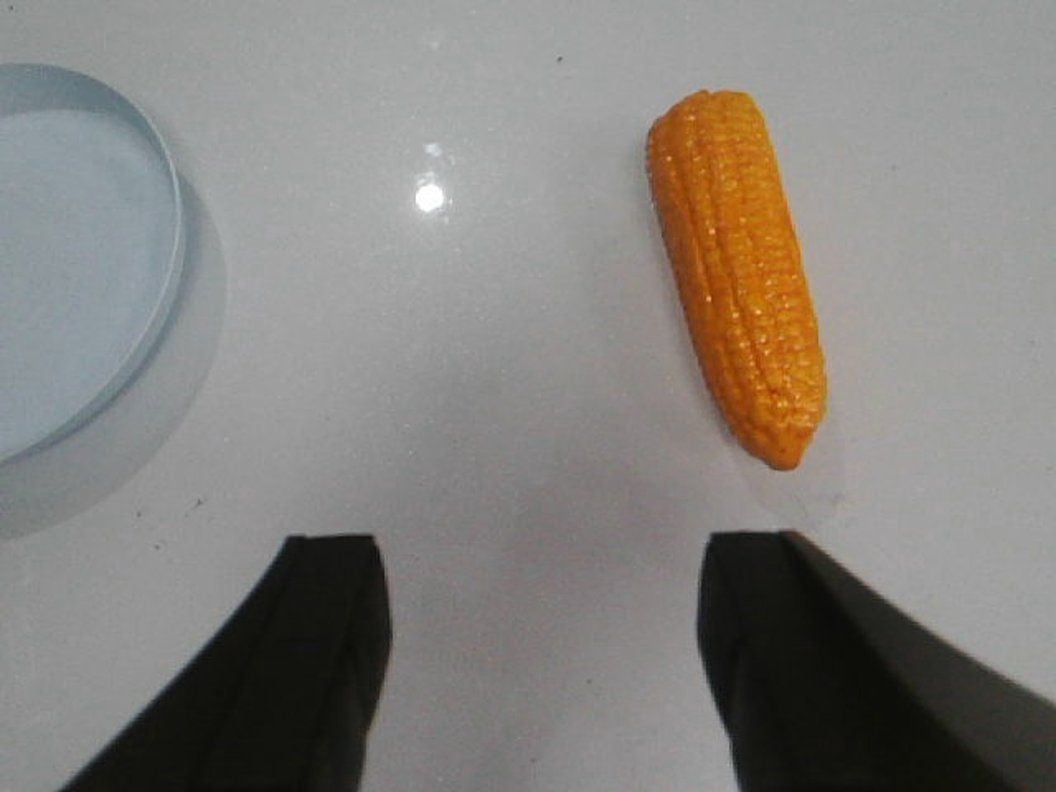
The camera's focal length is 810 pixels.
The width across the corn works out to 4.1 cm.
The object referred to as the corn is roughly 13.5 cm long.
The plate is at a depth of 35.6 cm.
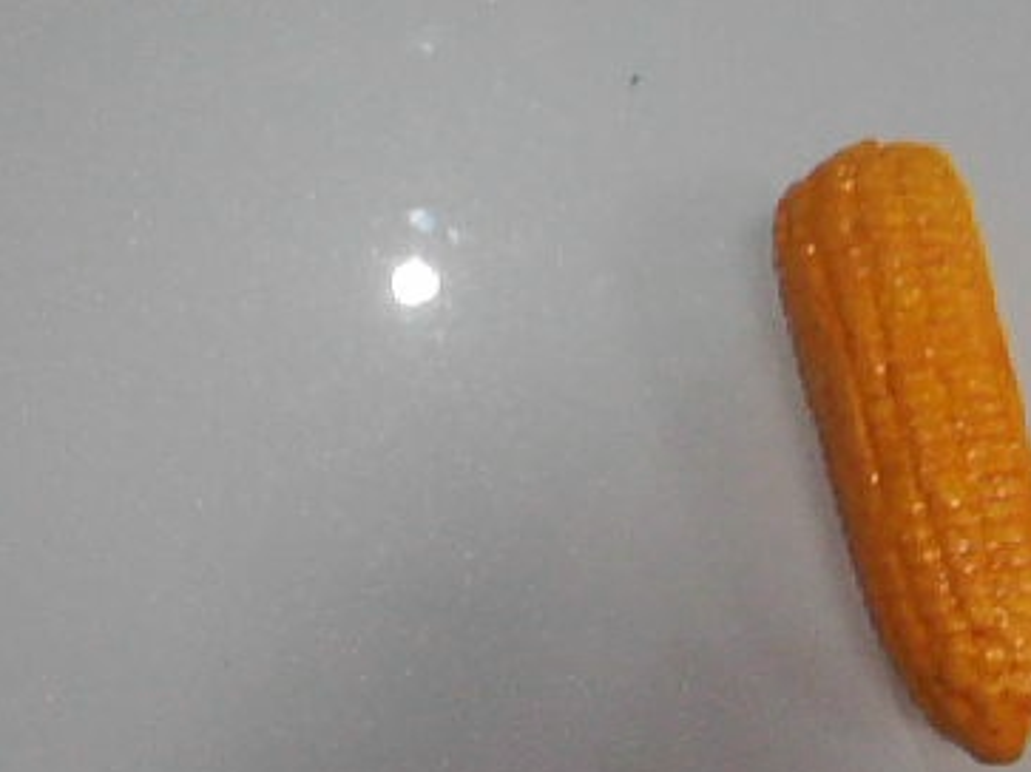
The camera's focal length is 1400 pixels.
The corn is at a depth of 29.1 cm.
